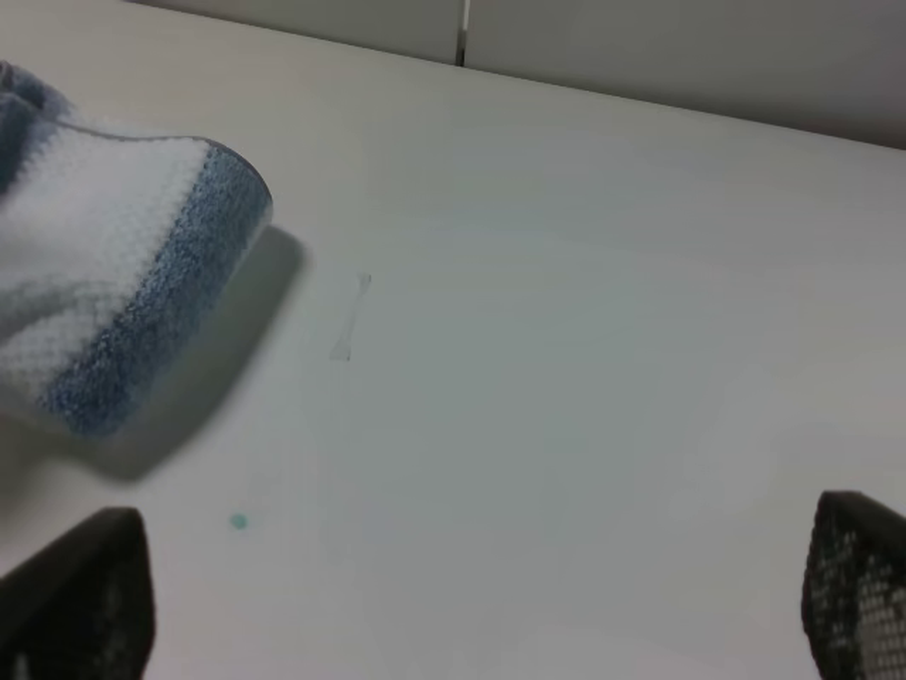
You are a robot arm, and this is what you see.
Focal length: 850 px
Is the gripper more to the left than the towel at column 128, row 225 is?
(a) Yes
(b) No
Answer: b
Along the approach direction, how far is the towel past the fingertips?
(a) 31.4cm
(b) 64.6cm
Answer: a
